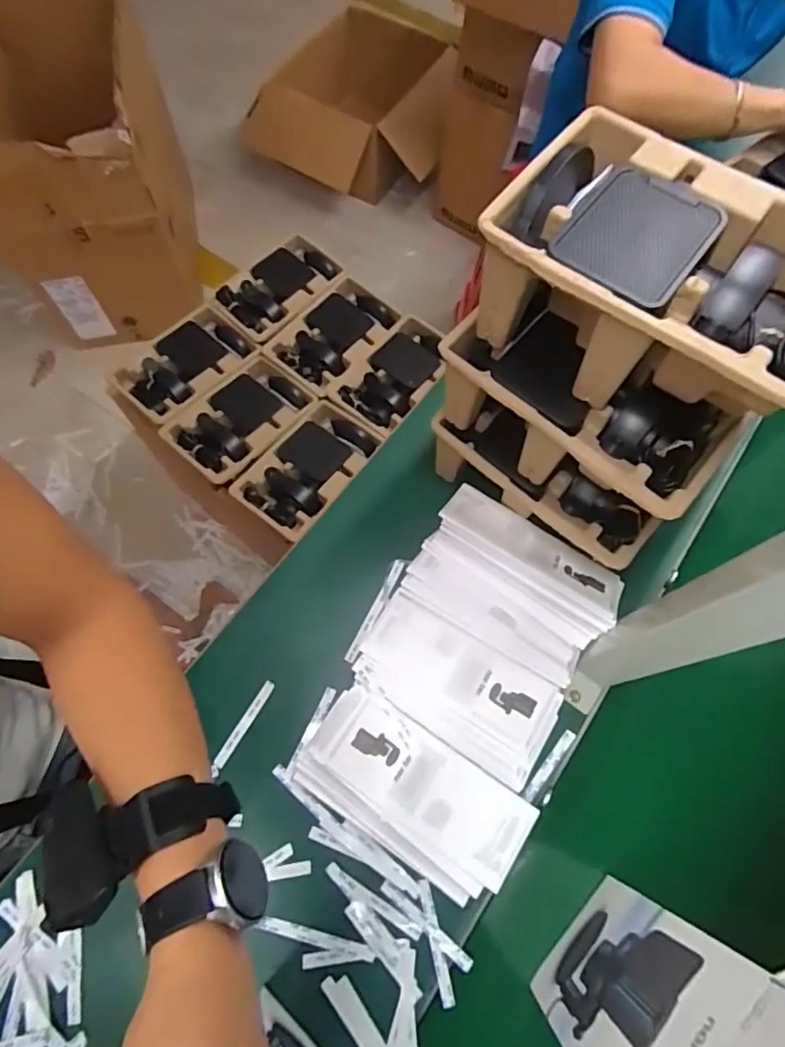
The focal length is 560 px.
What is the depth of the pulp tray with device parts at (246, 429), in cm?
92.5
